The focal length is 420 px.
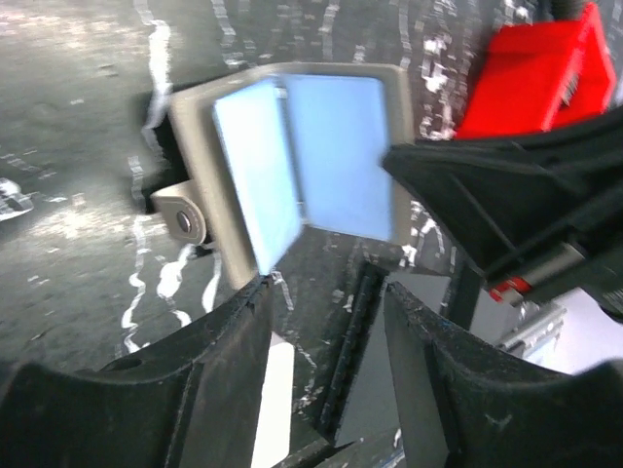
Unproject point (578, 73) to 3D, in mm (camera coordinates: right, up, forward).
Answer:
(261, 157, 395)

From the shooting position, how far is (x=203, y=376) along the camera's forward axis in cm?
7.0

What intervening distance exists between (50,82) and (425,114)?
0.266 metres

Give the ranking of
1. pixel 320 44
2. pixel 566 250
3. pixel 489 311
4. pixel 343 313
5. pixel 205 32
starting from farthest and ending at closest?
pixel 489 311
pixel 343 313
pixel 320 44
pixel 205 32
pixel 566 250

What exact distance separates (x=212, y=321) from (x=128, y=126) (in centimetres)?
13.7

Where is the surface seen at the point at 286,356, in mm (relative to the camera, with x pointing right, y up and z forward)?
(-16, -83, 285)

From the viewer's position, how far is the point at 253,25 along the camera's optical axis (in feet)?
0.745

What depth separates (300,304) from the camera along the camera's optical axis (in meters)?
0.311

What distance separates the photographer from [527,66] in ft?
1.141

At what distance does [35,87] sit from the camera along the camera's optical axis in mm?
175

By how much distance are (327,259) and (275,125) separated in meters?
0.123

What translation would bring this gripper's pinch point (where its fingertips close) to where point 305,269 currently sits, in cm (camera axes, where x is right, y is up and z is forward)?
(-1.0, -0.6, 15.5)

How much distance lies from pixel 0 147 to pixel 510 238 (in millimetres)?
225

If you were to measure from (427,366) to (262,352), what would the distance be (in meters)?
0.062

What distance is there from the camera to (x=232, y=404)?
9.0cm

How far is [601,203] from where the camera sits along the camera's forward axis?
16.2 cm

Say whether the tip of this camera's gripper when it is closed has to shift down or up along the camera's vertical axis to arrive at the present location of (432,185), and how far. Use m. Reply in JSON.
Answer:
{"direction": "up", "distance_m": 0.044}

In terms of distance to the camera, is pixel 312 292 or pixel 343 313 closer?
pixel 312 292

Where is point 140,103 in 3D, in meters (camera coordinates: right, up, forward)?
(-0.080, 0.061, 0.202)

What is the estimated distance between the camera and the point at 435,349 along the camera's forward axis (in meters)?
0.082

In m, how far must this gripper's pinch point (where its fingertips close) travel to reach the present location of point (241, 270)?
0.095

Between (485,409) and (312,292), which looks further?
(312,292)

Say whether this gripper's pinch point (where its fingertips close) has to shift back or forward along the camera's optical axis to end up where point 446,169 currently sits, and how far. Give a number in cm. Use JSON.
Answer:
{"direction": "forward", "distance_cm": 5.3}

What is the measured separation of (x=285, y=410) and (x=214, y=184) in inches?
7.03

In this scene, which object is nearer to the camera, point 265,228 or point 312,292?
point 265,228

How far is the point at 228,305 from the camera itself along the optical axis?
11.3 centimetres

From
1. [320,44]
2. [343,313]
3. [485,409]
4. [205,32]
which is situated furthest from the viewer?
[343,313]
